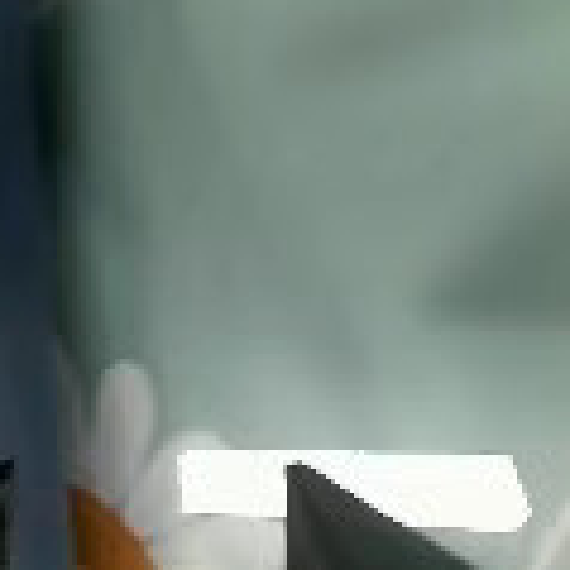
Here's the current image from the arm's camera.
[INFO] distance between the surface at [299, 7] and the surface at [414, 443]: 7.7 cm.
[INFO] camera distance the surface at [160, 203] minus the surface at [342, 534]: 3.3 cm.
[INFO] the surface at [308, 471] camera depth: 19.2 cm.
[INFO] the surface at [308, 471] / the surface at [160, 203] distance: 5.4 cm.
